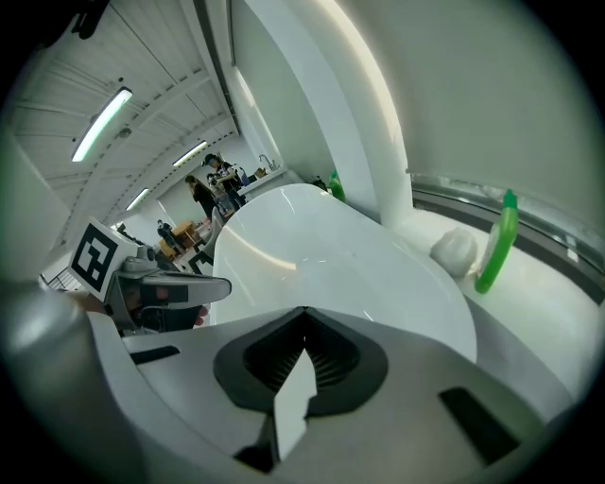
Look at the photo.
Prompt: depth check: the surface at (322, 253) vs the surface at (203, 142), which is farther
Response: The surface at (203, 142).

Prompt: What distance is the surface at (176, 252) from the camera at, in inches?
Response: Around 153 in.

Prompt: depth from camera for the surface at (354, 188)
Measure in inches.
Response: Around 20 in.

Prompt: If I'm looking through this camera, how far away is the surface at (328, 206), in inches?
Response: Around 25 in.

